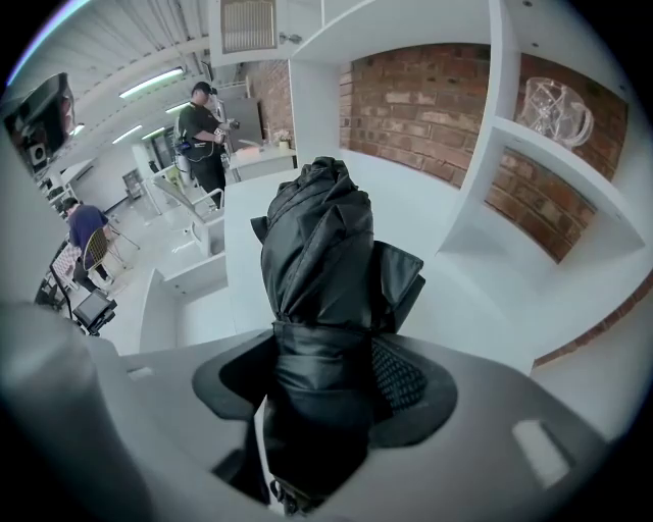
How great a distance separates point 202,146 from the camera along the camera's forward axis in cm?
119.8

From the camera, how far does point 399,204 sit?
17.24 inches

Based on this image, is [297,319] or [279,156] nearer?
[297,319]

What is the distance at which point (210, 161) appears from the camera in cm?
134.8

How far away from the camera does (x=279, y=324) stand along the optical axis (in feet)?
0.296

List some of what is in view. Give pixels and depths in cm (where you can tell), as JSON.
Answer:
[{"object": "umbrella", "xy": [320, 255], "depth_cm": 9.0}, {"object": "clear glass", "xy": [556, 107]}]

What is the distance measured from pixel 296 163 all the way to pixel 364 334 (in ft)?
4.929

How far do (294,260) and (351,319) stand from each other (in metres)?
0.051

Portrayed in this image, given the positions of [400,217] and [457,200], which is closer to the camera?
[457,200]

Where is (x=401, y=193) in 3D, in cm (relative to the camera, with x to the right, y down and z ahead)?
(28.2, -23.2, 50.7)

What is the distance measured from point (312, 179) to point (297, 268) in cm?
6.5

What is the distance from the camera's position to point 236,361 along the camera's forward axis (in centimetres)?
6.1

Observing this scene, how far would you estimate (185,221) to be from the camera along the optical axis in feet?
6.835

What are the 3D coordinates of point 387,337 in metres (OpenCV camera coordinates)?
(0.040, 0.051, 0.087)

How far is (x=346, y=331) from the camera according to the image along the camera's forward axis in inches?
3.29

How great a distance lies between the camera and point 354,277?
0.310ft

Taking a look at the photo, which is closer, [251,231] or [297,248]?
[297,248]

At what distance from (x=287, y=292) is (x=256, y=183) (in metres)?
0.657
